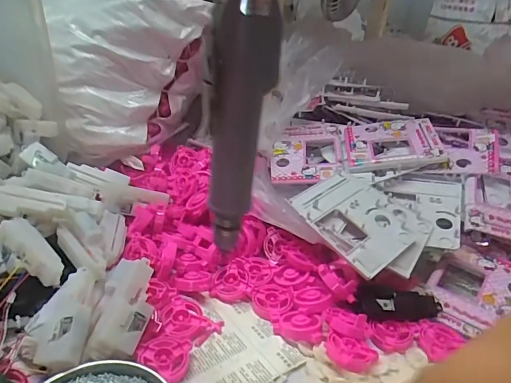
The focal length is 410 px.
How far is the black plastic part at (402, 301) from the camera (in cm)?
48.2
